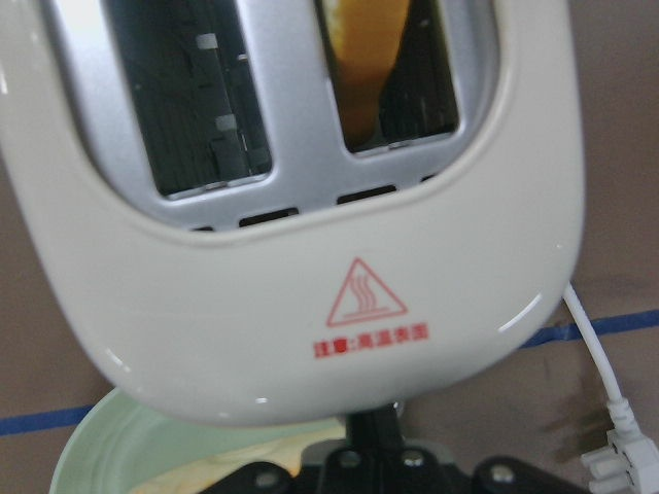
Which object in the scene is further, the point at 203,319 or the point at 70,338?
the point at 70,338

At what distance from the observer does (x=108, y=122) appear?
0.325 feet

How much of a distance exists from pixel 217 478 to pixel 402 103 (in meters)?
0.206

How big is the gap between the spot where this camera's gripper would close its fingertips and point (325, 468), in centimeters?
5.1

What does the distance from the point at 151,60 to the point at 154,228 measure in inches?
1.96

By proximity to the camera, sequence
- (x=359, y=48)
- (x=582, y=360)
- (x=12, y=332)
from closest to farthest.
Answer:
(x=359, y=48)
(x=12, y=332)
(x=582, y=360)

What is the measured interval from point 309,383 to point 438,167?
5.5 centimetres

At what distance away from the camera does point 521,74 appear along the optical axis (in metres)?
0.101

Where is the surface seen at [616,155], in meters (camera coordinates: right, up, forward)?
(0.158, 0.051, 0.265)

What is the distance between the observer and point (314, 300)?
102 mm

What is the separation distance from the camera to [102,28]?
9.8cm

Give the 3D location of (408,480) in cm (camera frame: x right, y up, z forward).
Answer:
(1.7, -5.1, 10.5)

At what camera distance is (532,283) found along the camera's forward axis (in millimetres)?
108

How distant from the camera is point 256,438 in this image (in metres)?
0.262

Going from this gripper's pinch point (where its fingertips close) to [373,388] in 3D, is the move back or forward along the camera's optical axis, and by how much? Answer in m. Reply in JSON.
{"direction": "back", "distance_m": 0.053}

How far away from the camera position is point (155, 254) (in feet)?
0.328

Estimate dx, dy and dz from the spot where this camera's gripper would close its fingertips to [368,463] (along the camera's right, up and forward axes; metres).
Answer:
(-0.003, 0.007, -0.048)

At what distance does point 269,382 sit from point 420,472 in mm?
40

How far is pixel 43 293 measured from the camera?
0.256 m

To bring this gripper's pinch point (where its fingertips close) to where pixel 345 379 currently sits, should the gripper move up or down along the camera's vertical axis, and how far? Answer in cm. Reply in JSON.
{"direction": "up", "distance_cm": 2.9}

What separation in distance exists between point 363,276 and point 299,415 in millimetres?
35

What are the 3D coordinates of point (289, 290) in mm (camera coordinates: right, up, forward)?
(-9, -9, 102)

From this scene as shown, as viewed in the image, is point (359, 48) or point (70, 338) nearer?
point (359, 48)

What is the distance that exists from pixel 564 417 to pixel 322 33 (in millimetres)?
271

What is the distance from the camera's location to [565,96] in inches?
4.06

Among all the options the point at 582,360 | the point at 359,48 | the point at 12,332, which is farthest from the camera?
the point at 582,360

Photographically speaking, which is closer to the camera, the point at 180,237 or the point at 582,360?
the point at 180,237
